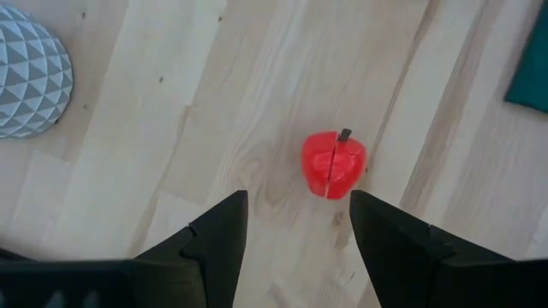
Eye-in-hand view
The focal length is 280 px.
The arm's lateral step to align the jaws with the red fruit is 37mm to the right.
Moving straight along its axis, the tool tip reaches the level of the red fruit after 120mm.
